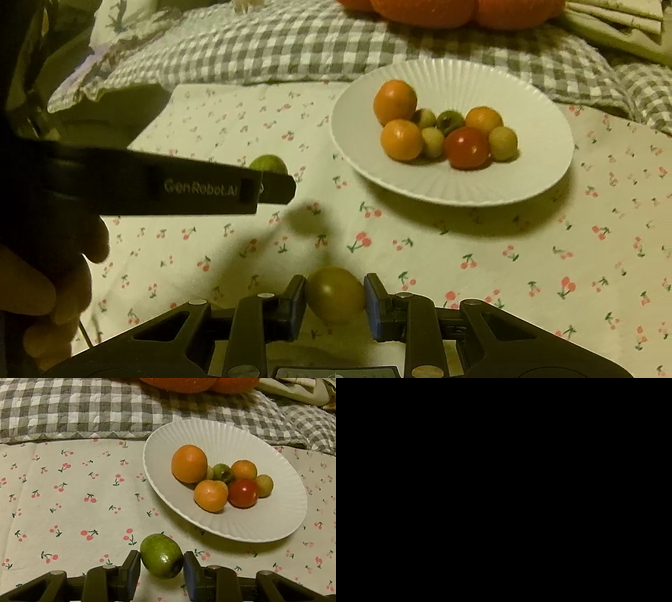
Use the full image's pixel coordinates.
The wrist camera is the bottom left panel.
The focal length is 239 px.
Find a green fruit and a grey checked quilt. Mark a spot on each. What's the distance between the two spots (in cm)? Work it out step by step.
Green fruit: at (161, 556), depth ≈ 14.2 cm
Grey checked quilt: at (37, 390), depth ≈ 29.5 cm
Gap in the image plane ≈ 27.2 cm
Depth gap = 29.5 - 14.2 = 15.3 cm
Distance = √(gap in the image plane² + depth gap²) = √(27.2² + 15.3²) = 31.2 cm
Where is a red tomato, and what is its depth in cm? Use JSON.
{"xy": [242, 493], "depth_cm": 26.0}
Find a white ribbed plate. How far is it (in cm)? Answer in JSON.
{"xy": [277, 490], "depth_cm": 28.6}
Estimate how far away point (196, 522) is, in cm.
20.6
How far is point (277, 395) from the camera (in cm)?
55.4
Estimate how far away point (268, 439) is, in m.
0.38
